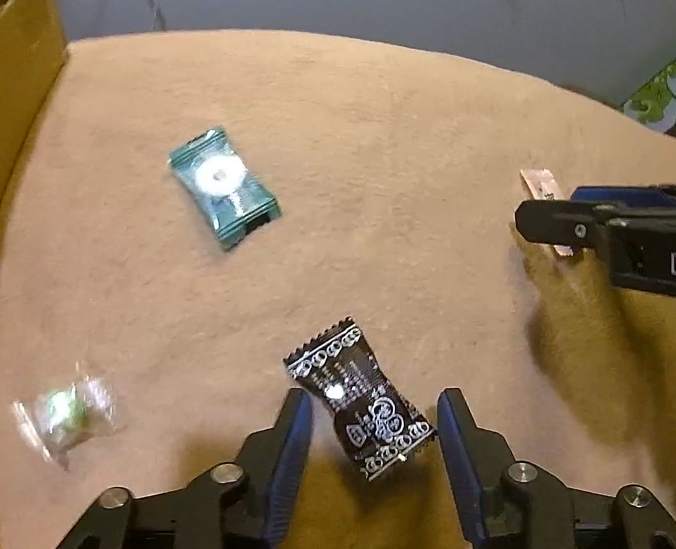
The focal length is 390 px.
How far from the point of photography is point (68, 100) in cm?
13.7

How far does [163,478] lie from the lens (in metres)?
0.103

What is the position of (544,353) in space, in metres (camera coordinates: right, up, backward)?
(0.087, -0.033, -0.146)

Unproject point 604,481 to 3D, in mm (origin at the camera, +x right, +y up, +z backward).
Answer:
(122, -95, -132)

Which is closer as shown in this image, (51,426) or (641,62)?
(51,426)

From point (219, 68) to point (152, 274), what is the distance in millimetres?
101

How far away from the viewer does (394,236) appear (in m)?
0.149

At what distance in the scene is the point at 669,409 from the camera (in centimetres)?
15.3

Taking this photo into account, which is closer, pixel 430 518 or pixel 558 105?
pixel 430 518

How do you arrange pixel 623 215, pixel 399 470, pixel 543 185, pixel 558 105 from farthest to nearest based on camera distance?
1. pixel 558 105
2. pixel 543 185
3. pixel 399 470
4. pixel 623 215

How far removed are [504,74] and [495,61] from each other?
53.3cm

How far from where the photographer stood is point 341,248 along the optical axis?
0.142m

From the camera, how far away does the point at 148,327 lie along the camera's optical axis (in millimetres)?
118

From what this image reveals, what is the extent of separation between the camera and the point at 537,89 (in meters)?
0.212

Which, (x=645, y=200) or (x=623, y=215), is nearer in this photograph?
(x=623, y=215)

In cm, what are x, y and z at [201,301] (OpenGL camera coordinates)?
(-4.6, -0.8, -12.5)

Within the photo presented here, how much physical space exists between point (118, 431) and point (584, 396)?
0.608 ft

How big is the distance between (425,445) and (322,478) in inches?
1.44

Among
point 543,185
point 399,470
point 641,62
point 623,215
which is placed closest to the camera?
point 623,215

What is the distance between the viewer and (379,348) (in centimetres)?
13.3

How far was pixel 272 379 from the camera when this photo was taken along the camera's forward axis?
0.122 m

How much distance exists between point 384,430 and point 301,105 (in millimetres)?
134

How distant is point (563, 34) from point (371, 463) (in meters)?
0.764
